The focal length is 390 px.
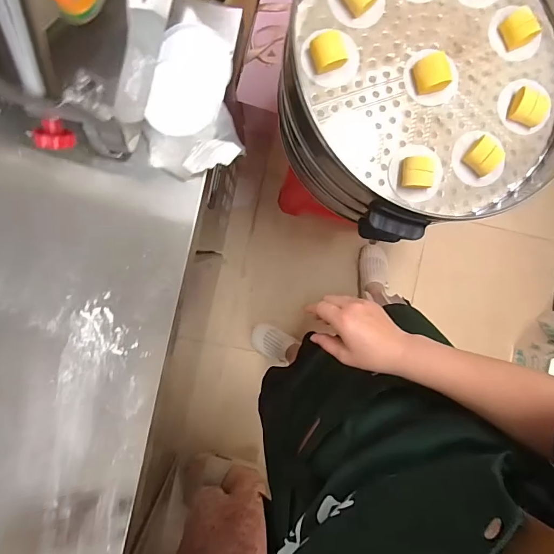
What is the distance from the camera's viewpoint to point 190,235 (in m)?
0.548

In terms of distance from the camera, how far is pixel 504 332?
55.04 inches

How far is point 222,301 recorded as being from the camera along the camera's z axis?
1.346m

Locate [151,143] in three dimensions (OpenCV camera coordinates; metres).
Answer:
(-0.163, -0.179, 0.523)

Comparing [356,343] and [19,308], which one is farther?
[19,308]

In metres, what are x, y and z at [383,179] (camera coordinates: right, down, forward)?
(0.190, -0.173, 0.657)

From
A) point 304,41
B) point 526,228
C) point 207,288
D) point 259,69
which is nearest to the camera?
point 304,41

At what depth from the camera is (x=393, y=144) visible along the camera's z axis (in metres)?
0.655

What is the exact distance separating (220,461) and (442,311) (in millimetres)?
934

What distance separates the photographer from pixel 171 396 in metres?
1.152

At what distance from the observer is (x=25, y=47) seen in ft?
0.838

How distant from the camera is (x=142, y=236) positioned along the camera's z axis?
550 millimetres

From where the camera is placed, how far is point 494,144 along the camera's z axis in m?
0.604

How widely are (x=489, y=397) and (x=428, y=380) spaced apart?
6.4cm

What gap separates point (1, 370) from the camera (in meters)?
0.560

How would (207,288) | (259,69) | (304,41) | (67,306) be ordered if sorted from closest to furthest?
(67,306) → (304,41) → (259,69) → (207,288)

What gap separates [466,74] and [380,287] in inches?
29.73

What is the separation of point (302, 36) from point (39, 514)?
0.795 m

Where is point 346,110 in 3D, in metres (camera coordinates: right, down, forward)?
(0.120, -0.283, 0.633)

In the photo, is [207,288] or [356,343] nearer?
[356,343]

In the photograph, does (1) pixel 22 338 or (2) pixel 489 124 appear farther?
(2) pixel 489 124

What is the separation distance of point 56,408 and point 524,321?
148.2cm

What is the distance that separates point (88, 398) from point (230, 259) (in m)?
0.814
